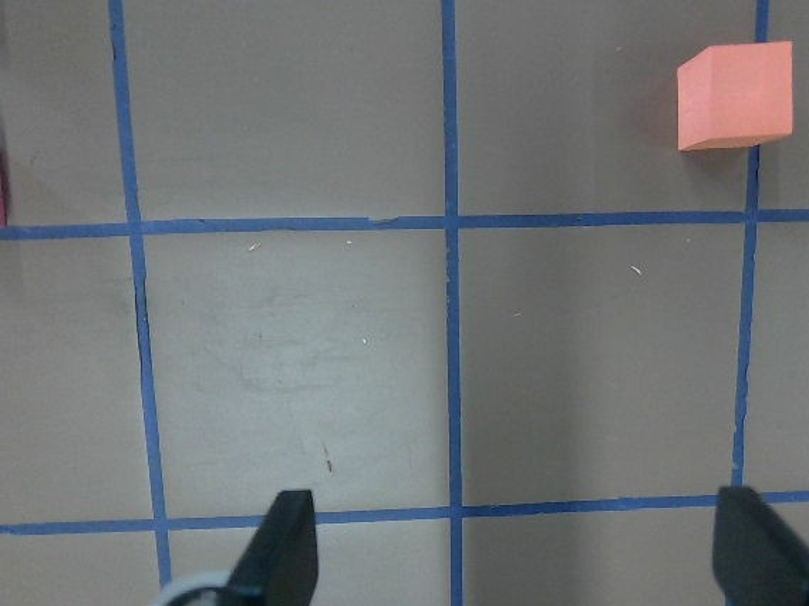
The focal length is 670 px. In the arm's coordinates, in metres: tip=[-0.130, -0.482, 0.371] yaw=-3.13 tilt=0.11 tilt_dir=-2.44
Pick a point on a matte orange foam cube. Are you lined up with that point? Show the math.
Matte orange foam cube: pixel (734, 86)
Going straight down, the gripper lands at: (451, 325)
Gap right in the picture ≈ 0.194 m
Gap up in the picture ≈ 0.167 m
Picture right, in the arm's axes = (cos(yaw), sin(yaw)) = (cos(-3.13), sin(-3.13)) = (-1.000, -0.012)
Picture up, in the arm's axes = (-sin(yaw), cos(yaw)) = (0.012, -1.000)
Move = gap right * picture right + gap up * picture up = 0.194 * (-1.000, -0.012) + 0.167 * (0.012, -1.000) = (-0.192, -0.169) m
New position = tip + move = (-0.130, -0.482) + (-0.192, -0.169) = (-0.322, -0.651) m
Distance to move = sqrt((-0.192)^2 + (-0.169)^2) = 0.256 m
Lined up (within 0.02 m)? 0.256 >= 0.02, so no
